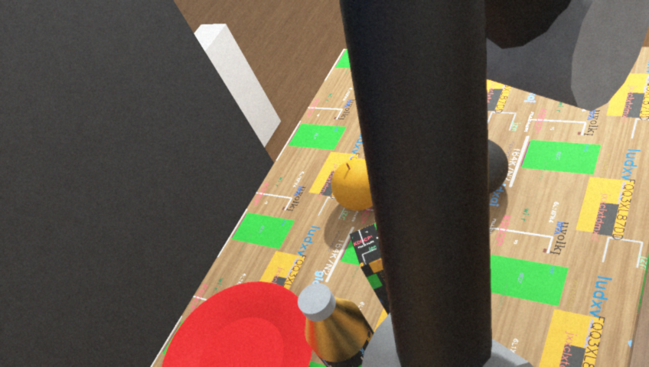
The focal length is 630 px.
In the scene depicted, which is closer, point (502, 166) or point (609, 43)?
point (609, 43)

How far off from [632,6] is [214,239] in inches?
42.70

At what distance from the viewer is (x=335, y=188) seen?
2.512 ft

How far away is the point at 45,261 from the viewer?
3.236 ft

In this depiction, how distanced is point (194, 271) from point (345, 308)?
78.1 cm

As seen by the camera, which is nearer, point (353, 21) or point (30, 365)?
point (353, 21)

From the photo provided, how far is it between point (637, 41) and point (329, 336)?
33.3 cm

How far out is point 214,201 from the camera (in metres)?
1.302

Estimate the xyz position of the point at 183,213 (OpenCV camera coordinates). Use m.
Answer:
(-0.277, 0.059, 1.229)

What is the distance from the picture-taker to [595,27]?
1.006 ft

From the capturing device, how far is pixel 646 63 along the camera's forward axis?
0.782m

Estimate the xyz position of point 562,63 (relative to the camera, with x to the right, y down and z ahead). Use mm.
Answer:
(118, -59, 310)

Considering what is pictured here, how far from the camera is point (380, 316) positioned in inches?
26.86

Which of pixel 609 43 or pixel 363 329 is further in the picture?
pixel 363 329

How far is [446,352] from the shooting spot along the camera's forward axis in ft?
1.155

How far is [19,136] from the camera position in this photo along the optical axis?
92.7cm

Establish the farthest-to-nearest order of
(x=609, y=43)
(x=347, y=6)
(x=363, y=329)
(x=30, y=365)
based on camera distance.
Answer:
(x=30, y=365)
(x=363, y=329)
(x=609, y=43)
(x=347, y=6)

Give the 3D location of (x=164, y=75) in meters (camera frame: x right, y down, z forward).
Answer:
(-0.294, -0.199, 1.149)

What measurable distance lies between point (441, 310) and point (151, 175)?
907mm

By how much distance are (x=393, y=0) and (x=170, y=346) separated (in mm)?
606

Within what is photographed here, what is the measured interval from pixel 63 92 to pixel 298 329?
0.566 meters

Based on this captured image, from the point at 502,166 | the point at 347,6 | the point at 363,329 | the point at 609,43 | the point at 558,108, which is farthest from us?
the point at 558,108

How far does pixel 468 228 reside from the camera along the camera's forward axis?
30.2cm
